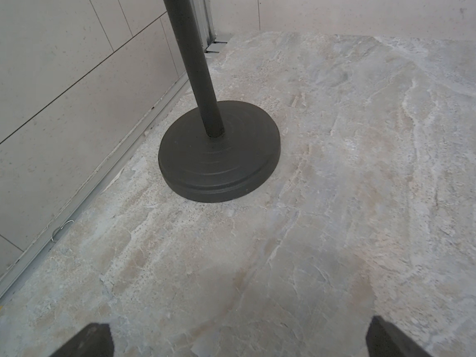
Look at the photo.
the black round-based stand at pixel 220,144 sideways correction:
left by 2 centimetres
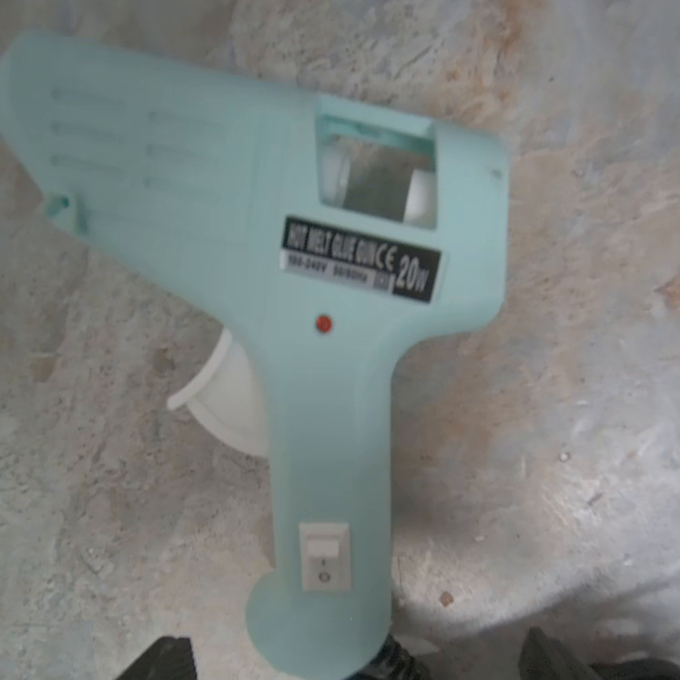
the pale blue glue gun at pixel 190,167 sideways correction:
left by 3 centimetres
